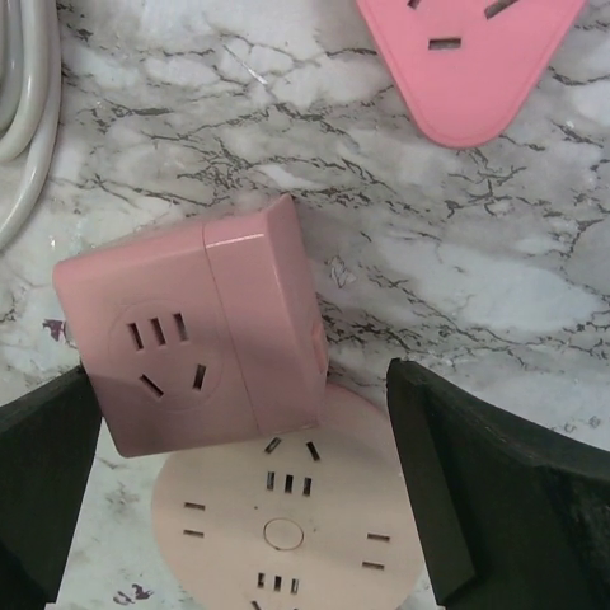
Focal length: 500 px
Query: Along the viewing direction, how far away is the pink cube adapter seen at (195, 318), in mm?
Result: 124
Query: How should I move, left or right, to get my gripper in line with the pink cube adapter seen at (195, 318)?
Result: left
